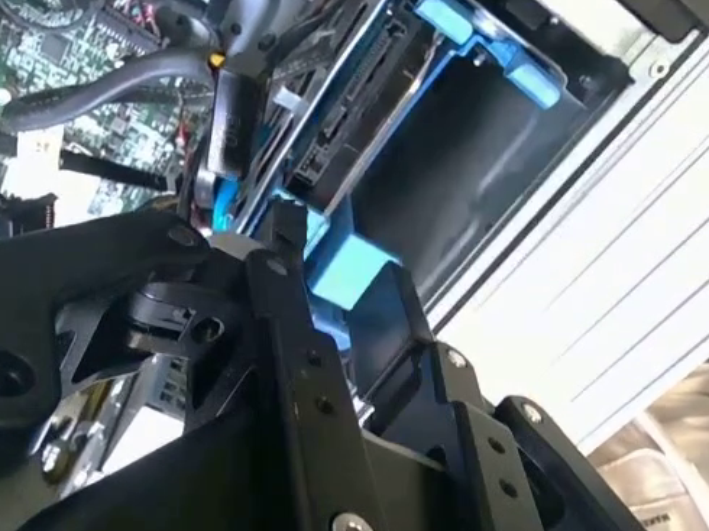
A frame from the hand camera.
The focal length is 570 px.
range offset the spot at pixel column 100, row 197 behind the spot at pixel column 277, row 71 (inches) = 3.8
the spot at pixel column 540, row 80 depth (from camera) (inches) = 6.4
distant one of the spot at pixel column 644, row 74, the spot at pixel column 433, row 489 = spot at pixel column 644, row 74
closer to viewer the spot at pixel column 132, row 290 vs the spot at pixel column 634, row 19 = spot at pixel column 132, row 290
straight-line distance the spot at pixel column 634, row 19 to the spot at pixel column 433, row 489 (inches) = 5.1
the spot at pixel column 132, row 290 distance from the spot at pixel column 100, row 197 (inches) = 9.9
